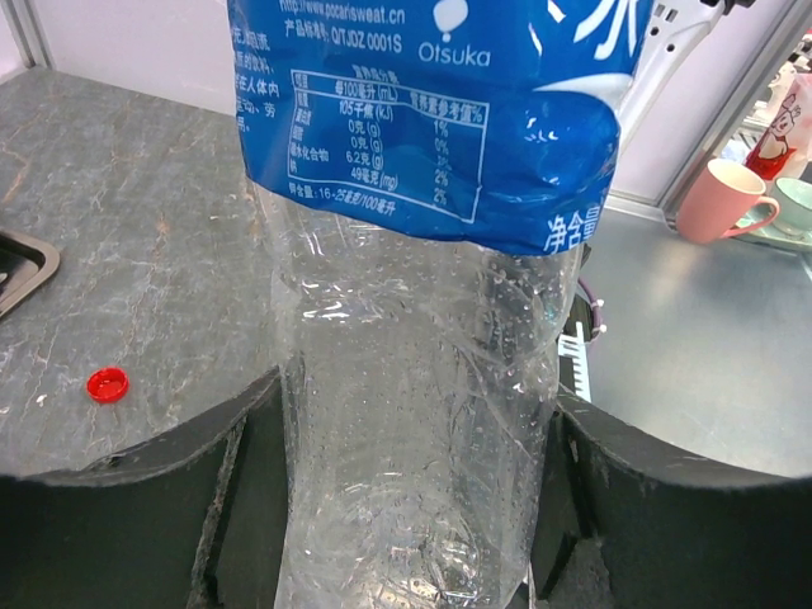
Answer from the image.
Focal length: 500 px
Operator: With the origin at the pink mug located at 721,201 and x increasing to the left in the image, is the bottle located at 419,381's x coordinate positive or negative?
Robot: positive
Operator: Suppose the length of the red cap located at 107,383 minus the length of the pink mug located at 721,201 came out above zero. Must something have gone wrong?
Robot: yes
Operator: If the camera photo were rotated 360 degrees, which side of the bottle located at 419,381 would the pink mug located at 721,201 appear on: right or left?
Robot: right
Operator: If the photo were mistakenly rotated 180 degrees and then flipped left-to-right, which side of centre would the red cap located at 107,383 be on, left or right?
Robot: left
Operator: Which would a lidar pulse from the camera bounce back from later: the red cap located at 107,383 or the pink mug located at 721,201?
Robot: the pink mug
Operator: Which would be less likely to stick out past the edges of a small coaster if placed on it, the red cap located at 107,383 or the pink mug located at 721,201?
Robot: the red cap
